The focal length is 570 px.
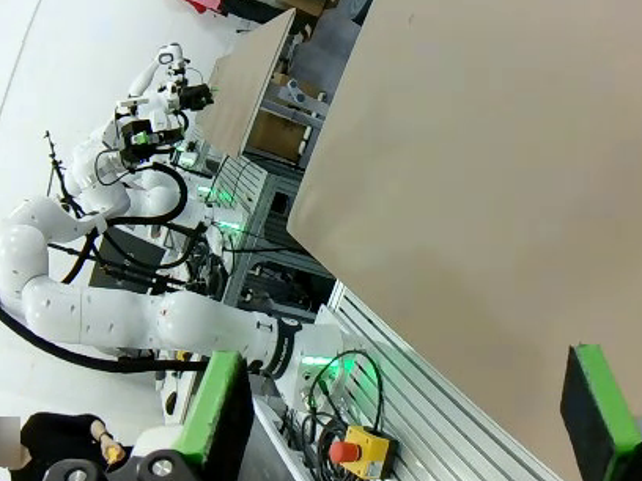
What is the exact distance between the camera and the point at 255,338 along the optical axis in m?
1.103

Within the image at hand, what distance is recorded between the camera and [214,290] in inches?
91.67

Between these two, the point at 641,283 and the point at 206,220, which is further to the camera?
the point at 206,220

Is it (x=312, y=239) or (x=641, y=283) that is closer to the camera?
(x=641, y=283)

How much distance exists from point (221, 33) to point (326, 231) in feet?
16.497

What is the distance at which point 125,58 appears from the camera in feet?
17.051

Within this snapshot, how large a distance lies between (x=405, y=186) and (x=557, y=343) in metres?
0.413

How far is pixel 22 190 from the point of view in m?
5.060

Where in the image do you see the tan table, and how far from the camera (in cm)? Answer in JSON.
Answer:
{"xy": [641, 131], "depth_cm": 48.0}

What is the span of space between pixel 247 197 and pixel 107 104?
141.38 inches

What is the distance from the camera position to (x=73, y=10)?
15.953ft

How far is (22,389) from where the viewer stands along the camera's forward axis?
356.9cm

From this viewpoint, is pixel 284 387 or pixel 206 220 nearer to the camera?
pixel 284 387

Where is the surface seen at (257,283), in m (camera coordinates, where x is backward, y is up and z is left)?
(-2.577, -0.196, 0.290)

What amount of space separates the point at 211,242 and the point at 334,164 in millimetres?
1291

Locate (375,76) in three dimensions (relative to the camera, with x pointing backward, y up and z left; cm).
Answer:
(-109.3, 32.5, -10.4)

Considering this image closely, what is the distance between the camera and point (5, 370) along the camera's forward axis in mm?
3715

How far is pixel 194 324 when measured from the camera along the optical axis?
3.353ft
